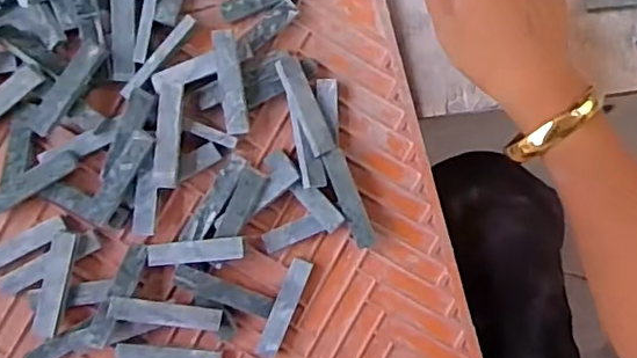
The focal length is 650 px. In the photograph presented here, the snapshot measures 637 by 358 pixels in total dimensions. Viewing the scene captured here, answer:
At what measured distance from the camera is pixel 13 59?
0.42 m

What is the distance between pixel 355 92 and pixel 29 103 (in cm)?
19.2

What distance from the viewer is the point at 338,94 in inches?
16.46

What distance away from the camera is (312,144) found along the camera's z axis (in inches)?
15.93

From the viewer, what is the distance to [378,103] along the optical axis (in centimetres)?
41.7

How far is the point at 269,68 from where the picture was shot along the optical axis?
41.6 centimetres

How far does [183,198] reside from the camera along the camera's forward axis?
434 millimetres

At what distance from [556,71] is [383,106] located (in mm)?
123

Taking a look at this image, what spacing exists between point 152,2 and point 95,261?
0.16 meters

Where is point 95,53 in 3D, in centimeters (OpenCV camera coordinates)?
(-12.9, -7.6, 41.6)

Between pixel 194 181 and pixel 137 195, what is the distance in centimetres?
3.3

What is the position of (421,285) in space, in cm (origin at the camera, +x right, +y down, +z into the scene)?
(6.7, 6.8, 41.4)

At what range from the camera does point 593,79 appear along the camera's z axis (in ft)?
1.29

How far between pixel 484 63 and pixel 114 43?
226 mm

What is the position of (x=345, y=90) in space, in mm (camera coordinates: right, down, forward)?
(19, -57, 421)

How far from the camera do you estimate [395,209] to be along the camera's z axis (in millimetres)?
415

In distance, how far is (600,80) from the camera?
1.287 feet

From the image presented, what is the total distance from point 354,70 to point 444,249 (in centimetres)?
13.0
